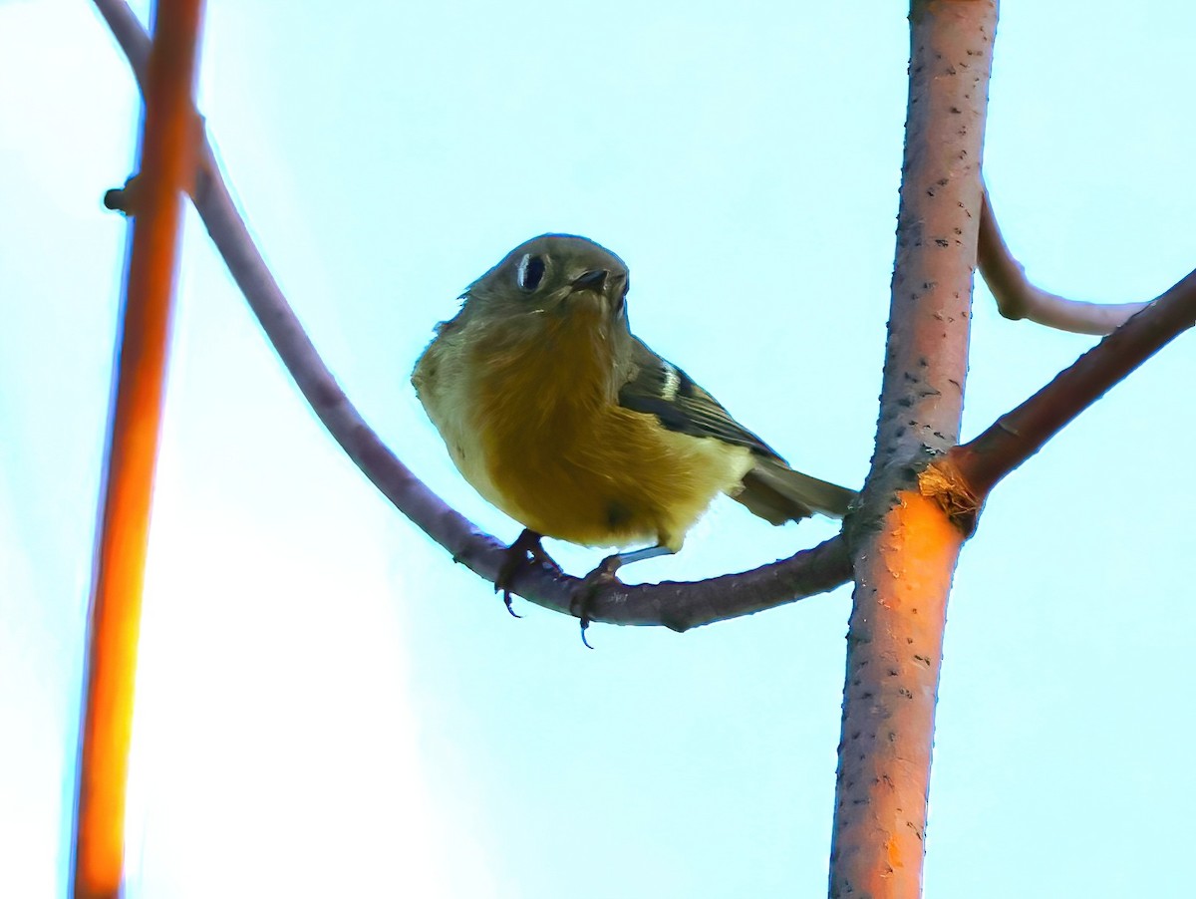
**Question:** Say whether the small bird is located less than 520 millimeters from the camera that shot this.
1. Yes
2. No
**Answer:** 1

**Question:** Distance of the point at (517, 355) from the lens?
1. 327 millimeters
2. 545 millimeters
**Answer:** 1

**Question:** Which is closer to the camera if you compare the point at (119, 465) and the point at (934, 395)?
1. the point at (934, 395)
2. the point at (119, 465)
**Answer:** 2

**Question:** Give me the depth of the point at (915, 357).
1. 1068 millimeters
2. 392 millimeters
3. 647 millimeters
4. 237 millimeters
**Answer:** 4

**Question:** what is distance between the point at (517, 355) and the small bird at (591, 414)
1. 36 millimeters
2. 17 millimeters
**Answer:** 2

